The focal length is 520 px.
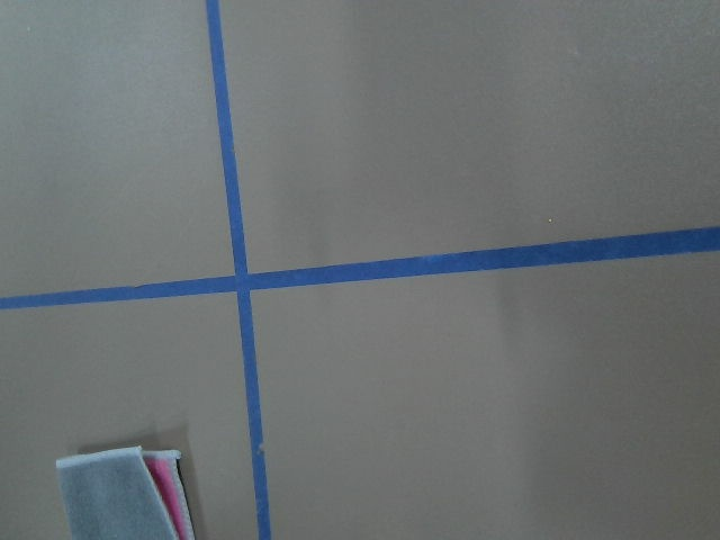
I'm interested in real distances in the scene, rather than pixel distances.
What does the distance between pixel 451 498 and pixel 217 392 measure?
16.3cm

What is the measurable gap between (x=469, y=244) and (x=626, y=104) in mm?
94

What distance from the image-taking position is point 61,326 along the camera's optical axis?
1.362ft

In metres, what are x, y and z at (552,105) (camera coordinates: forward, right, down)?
(0.244, 0.091, -0.077)

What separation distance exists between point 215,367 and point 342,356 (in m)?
0.097

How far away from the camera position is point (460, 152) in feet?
0.868

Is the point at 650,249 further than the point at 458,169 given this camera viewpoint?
No

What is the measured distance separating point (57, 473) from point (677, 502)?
42.7 centimetres

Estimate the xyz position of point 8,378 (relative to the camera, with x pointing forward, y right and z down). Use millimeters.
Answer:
(451, -307, 97)

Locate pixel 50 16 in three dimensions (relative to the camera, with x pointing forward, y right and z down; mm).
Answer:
(404, -243, -197)

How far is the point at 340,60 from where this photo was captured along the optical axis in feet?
0.959

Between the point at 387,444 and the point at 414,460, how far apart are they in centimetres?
1.7

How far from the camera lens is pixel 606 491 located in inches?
9.51

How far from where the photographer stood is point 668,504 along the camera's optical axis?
23.0 cm

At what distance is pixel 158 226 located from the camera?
0.361 m

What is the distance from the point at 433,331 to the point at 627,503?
0.389ft

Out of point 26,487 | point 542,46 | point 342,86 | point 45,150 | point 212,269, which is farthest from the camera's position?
point 26,487

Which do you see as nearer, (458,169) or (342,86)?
(458,169)

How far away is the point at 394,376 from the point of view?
11.27 inches

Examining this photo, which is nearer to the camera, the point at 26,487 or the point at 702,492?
the point at 702,492

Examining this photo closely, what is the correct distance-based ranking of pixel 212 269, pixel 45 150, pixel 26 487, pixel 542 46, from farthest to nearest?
1. pixel 26 487
2. pixel 45 150
3. pixel 212 269
4. pixel 542 46

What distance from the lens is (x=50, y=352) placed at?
423mm

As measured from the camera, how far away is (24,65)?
0.422 m
